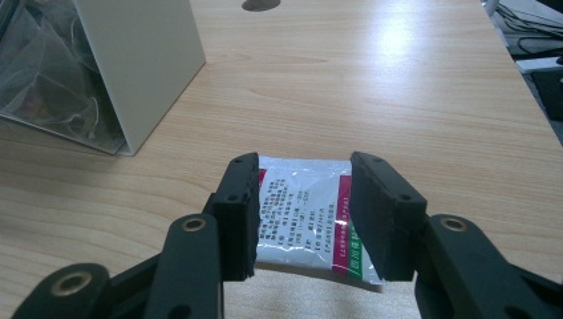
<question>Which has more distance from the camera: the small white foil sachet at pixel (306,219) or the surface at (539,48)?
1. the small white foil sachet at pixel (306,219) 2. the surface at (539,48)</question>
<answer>2</answer>
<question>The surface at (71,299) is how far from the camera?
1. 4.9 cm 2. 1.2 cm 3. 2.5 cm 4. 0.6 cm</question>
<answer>1</answer>
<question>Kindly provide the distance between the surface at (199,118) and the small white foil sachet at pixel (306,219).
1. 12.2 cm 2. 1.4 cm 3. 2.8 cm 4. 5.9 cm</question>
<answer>1</answer>
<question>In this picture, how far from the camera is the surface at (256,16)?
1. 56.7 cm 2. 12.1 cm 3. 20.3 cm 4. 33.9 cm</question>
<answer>4</answer>
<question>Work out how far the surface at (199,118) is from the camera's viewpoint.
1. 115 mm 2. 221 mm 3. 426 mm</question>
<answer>2</answer>
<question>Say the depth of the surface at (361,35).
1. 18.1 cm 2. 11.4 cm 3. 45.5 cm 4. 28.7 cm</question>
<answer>4</answer>
